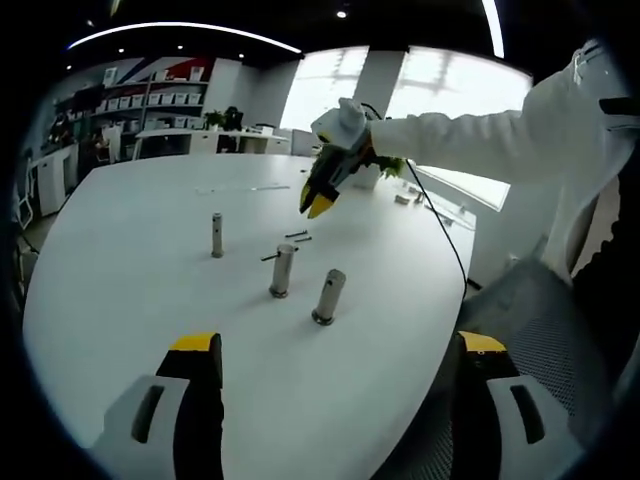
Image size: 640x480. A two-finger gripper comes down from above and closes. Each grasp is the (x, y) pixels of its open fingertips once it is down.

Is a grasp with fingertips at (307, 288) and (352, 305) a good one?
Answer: Yes

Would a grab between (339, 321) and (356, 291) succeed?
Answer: No

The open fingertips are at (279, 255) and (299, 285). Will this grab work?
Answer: Yes

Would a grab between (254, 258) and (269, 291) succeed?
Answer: No

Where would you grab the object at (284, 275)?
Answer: [[251, 265], [313, 274]]

